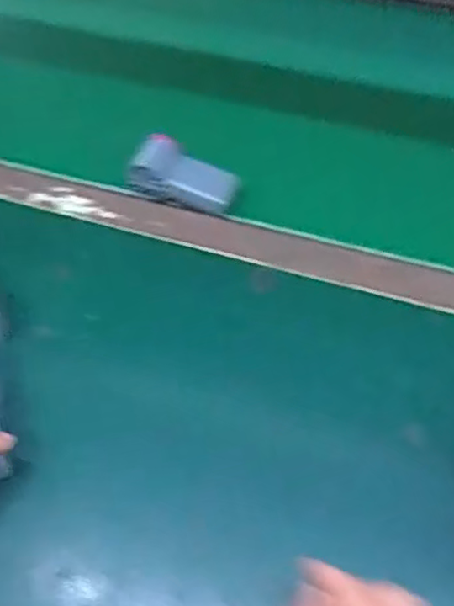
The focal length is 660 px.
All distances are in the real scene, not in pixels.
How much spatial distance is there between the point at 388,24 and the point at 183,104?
28.4 cm

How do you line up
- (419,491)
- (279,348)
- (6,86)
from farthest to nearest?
(6,86)
(279,348)
(419,491)

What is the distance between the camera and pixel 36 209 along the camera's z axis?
0.591 m

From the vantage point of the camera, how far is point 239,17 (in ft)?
2.819

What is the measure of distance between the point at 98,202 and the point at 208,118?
0.782 feet

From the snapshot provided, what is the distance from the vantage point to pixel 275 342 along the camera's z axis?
0.507 metres

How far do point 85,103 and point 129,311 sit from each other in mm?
381

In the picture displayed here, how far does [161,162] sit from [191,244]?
0.283 ft

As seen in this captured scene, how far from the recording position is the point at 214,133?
0.790 metres

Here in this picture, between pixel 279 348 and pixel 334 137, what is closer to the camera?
pixel 279 348

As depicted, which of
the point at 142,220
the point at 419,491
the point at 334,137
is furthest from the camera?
the point at 334,137

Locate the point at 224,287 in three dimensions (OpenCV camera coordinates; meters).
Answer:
(-0.003, -0.012, 0.527)

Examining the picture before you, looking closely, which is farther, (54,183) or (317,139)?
(317,139)

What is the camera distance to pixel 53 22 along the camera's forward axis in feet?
2.563

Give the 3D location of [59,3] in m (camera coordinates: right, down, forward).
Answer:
(-0.200, -0.352, 0.805)

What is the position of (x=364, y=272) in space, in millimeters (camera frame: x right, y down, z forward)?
(114, -25, 559)

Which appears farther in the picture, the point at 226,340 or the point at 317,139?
the point at 317,139

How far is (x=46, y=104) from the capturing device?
83.7 cm

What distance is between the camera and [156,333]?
0.510 m

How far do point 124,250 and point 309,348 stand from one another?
17.5 centimetres

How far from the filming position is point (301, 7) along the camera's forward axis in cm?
88.9

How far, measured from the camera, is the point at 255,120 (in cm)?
77.6

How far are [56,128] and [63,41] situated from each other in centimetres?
12.1
